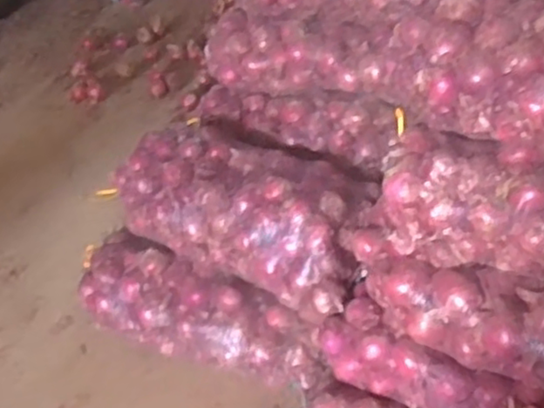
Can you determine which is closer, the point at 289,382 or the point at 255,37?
the point at 289,382

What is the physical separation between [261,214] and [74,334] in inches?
26.23

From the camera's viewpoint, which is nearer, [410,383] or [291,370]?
[410,383]

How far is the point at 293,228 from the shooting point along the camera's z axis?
64.34 inches

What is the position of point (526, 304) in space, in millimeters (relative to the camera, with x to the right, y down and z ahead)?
(468, 185, 1244)

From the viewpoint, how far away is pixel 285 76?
203.3 centimetres

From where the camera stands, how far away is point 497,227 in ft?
3.99

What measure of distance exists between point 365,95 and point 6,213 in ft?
4.18

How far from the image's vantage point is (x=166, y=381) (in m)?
1.78

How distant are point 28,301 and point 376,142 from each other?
3.665ft

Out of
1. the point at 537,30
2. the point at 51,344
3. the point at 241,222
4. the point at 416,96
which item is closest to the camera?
the point at 537,30

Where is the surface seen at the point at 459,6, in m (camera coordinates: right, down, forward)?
(0.352, -0.372, 1.272)

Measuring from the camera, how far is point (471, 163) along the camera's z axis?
125.4 centimetres

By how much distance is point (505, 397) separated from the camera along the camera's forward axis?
4.350ft

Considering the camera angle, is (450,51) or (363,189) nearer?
(450,51)

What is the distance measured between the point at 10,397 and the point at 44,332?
8.21 inches

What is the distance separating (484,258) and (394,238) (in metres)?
0.20

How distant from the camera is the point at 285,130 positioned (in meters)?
2.00

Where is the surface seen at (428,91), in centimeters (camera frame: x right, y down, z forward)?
(29.4, -21.1, 126.8)

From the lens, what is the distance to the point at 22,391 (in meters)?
1.77

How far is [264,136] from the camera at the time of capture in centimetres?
202.0

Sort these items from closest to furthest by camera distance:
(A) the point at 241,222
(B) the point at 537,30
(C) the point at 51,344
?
(B) the point at 537,30 < (A) the point at 241,222 < (C) the point at 51,344

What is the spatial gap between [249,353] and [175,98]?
143.2cm
